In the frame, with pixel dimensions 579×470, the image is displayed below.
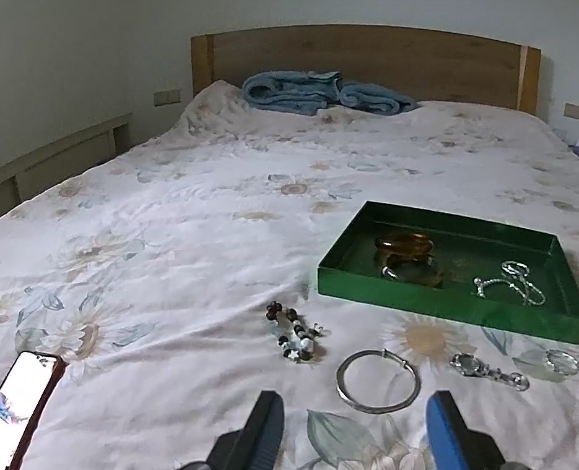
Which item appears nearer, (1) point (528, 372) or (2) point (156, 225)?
(1) point (528, 372)

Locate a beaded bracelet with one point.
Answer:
(296, 339)

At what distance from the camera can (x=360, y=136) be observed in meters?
1.289

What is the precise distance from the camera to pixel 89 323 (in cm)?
38.9

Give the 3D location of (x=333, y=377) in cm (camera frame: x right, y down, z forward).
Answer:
(3.5, 11.8, 30.0)

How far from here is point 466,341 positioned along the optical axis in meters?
0.324

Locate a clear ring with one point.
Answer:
(561, 362)

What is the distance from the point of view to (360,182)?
0.760 metres

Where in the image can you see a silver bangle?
(378, 381)

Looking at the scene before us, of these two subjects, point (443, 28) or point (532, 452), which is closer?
point (532, 452)

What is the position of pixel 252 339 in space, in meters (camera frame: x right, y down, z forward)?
(-0.036, 0.097, 0.349)

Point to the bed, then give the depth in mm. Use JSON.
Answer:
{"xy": [176, 229], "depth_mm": 598}

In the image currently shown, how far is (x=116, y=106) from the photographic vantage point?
194.6 centimetres

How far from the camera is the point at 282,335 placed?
352mm

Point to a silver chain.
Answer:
[516,282]

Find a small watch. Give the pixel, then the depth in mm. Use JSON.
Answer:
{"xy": [488, 370], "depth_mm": 286}

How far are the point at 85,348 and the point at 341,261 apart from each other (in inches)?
12.52

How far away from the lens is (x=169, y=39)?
6.180 ft

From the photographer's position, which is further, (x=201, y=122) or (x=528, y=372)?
(x=201, y=122)

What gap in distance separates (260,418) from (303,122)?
1.488 meters

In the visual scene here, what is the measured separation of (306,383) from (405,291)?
0.465ft

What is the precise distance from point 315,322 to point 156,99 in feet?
6.780

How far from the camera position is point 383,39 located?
5.585 ft
